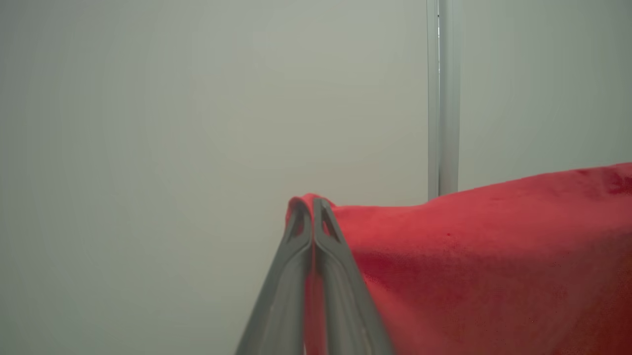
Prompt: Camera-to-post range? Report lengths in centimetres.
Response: Approx. 51.7cm.

